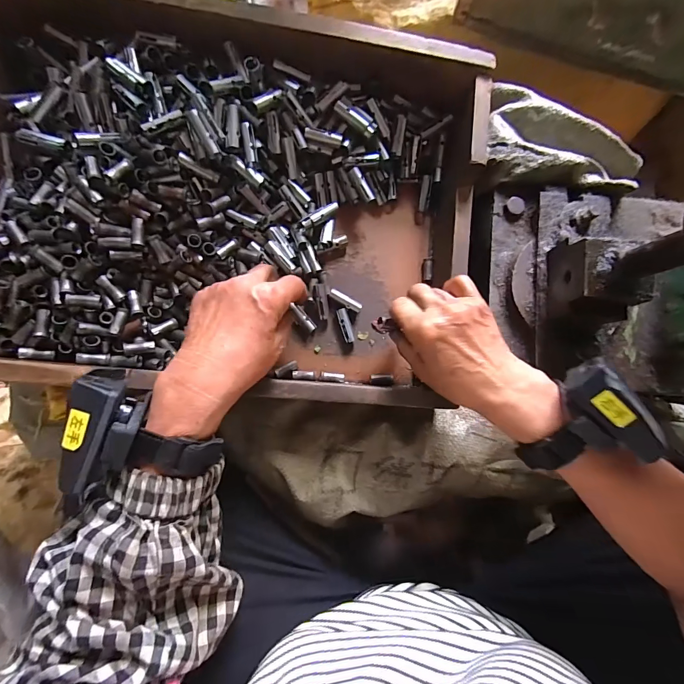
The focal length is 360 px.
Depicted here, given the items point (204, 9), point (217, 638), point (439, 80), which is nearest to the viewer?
point (217, 638)

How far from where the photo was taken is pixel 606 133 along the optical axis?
0.369m

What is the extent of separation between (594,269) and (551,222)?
9.0 centimetres

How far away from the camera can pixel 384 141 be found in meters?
0.374

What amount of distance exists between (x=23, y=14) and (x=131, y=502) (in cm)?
40.7

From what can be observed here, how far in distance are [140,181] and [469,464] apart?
1.354 ft

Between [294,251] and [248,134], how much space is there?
0.111m

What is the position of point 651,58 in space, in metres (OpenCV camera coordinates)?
(0.360, -0.330, 0.418)

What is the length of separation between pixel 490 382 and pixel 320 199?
249 millimetres

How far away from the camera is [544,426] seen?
27.0 cm

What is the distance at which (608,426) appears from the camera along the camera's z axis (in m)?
0.241

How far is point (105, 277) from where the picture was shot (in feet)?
1.024

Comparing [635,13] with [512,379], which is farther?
[635,13]

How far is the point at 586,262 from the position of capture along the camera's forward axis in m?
0.303

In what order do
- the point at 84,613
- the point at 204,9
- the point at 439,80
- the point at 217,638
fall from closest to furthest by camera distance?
the point at 84,613 → the point at 217,638 → the point at 204,9 → the point at 439,80

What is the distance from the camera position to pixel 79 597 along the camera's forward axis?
0.741ft

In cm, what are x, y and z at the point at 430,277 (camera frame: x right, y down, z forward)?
(9.7, -7.1, 39.4)

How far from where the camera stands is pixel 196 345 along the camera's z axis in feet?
0.858

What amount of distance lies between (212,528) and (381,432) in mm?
183

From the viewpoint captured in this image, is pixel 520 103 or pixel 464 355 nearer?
pixel 464 355

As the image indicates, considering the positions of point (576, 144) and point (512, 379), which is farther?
point (576, 144)

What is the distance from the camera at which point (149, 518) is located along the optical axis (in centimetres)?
23.9

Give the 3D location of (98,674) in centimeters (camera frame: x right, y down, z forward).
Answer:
(-14.6, 20.0, 21.6)
